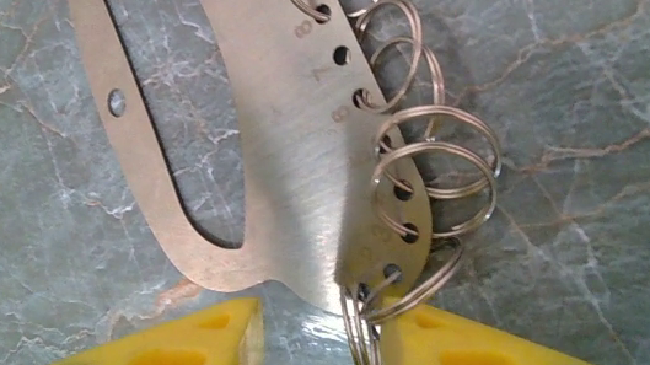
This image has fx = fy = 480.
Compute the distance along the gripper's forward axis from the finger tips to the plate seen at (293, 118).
Roughly 3.2cm.

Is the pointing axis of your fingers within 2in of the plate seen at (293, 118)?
Yes.

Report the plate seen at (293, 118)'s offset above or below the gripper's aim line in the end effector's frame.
2.8cm up.

